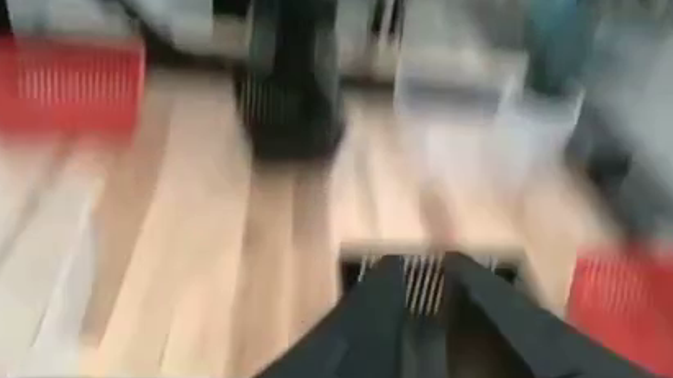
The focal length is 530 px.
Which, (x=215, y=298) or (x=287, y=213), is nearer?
(x=215, y=298)

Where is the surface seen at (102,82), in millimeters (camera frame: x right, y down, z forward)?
(-256, -117, 596)

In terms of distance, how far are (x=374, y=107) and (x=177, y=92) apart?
0.808ft

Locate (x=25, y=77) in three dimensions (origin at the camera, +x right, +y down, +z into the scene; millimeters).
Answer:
(-329, -118, 580)

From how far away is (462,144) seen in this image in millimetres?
657

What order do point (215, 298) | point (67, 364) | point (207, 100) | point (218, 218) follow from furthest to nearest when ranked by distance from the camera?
point (207, 100) → point (218, 218) → point (215, 298) → point (67, 364)

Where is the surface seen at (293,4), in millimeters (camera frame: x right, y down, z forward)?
(-37, -162, 469)

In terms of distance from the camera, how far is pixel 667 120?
209.0 centimetres

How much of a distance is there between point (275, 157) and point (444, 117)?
0.838ft

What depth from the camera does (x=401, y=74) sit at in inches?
29.97

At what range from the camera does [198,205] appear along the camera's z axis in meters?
0.51

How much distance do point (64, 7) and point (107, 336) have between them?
554mm

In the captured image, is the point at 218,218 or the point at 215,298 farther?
the point at 218,218

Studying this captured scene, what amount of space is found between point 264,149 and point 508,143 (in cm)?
31.8

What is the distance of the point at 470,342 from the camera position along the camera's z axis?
0.08 meters

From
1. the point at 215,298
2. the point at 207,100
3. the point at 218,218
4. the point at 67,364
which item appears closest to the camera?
the point at 67,364

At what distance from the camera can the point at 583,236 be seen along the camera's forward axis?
55.2 centimetres

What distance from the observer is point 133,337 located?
0.39 meters

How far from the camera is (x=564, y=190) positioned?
612 millimetres

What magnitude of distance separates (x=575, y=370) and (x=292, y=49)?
0.47 meters

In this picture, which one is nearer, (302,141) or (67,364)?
(67,364)

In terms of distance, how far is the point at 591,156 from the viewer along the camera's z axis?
65.9 cm

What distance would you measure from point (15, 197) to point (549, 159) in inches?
23.00
